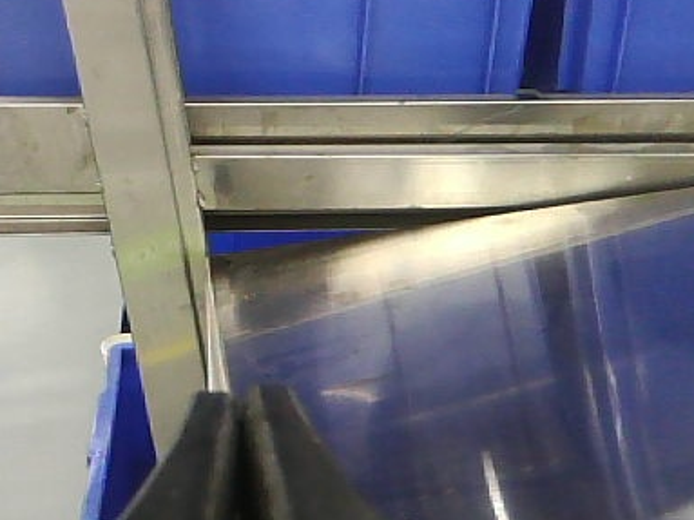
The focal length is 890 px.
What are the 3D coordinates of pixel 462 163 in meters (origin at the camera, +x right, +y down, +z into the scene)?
(0.081, -0.068, 0.641)

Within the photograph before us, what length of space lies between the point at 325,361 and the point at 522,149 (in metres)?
0.264

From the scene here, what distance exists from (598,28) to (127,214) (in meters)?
0.384

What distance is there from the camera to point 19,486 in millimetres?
1666

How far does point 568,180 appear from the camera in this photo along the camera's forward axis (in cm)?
65.7

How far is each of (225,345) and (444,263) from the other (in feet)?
0.505

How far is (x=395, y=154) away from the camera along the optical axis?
0.636 m

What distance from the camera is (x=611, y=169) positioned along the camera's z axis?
66.0 cm

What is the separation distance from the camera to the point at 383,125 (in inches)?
26.03

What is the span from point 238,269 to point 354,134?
145mm

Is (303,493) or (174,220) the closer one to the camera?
(303,493)

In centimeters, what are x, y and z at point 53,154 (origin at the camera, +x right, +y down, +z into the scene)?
(-20.9, -7.5, 61.8)

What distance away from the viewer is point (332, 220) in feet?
2.103

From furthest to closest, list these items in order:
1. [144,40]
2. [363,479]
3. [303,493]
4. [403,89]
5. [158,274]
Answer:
[403,89] → [158,274] → [144,40] → [363,479] → [303,493]

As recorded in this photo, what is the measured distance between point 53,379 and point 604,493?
5.943 ft

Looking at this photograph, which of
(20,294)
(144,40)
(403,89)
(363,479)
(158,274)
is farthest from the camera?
(20,294)

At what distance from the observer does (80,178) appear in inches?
24.70

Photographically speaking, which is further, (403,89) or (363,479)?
(403,89)

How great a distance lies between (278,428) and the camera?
0.107 meters

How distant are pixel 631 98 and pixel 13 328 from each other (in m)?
1.901

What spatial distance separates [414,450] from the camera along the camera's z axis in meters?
0.397

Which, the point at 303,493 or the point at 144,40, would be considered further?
the point at 144,40

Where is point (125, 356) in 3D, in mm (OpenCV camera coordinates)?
(-273, 120, 1090)
